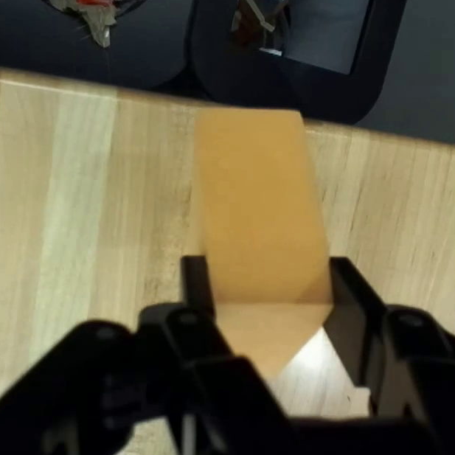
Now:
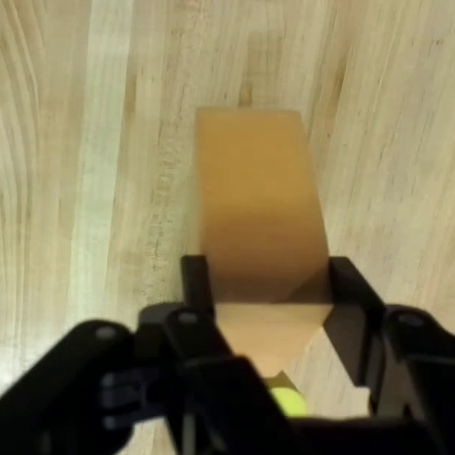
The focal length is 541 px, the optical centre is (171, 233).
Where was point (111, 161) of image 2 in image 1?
hidden
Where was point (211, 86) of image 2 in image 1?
hidden
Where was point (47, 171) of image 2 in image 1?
out of view
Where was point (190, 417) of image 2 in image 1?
on the gripper
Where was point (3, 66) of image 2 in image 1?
out of view
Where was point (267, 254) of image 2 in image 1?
moved
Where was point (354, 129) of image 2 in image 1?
hidden
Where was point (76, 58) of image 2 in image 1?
[20, 315]
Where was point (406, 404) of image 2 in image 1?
on the gripper
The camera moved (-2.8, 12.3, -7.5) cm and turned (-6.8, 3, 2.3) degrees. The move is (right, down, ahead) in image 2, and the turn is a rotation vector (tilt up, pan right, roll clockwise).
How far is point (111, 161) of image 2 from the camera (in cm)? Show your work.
In image 1: hidden, so can't triangulate
Estimated depth ≈ 37.0 cm
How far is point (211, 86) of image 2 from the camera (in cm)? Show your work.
In image 1: hidden, so can't triangulate
Estimated depth ≈ 36.9 cm
